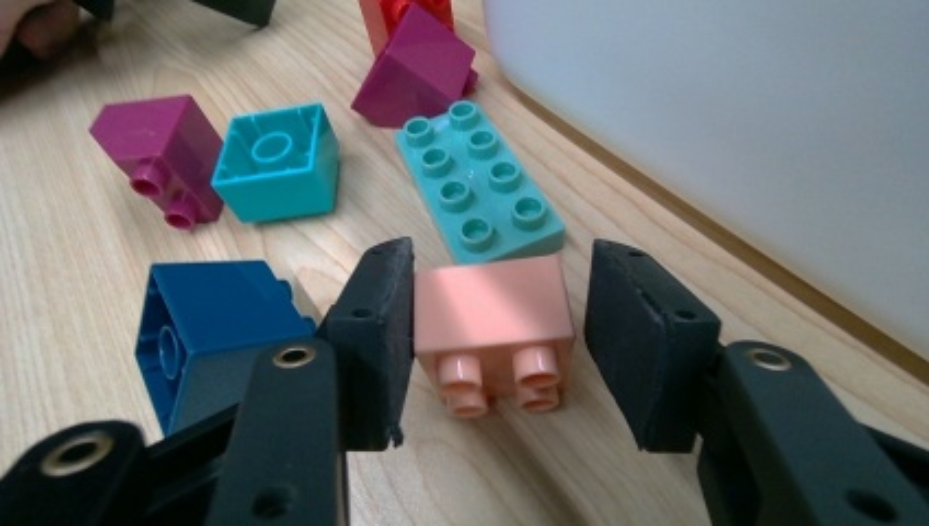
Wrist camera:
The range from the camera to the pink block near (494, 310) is 86 millimeters.
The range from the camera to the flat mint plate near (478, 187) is 145 millimeters.
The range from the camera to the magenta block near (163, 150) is 142 millimeters.
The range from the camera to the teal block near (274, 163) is 147 millimeters.
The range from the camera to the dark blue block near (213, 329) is 107 millimeters.
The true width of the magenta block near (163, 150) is 45 millimeters.
